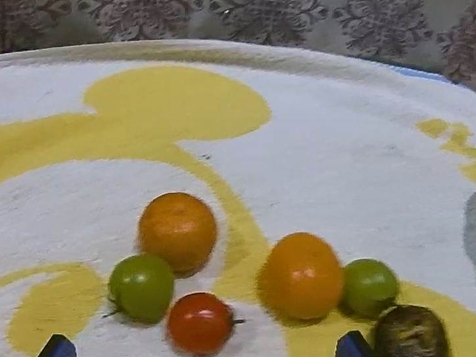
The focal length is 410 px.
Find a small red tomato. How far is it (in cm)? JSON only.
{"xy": [201, 320], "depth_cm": 16.3}
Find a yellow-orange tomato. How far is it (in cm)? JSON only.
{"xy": [303, 282], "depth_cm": 17.5}
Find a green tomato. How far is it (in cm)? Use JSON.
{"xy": [142, 282], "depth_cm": 17.0}
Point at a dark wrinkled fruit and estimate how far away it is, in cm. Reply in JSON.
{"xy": [409, 341], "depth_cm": 15.8}
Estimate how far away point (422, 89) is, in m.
0.35
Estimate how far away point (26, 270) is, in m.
0.19
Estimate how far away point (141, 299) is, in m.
0.17
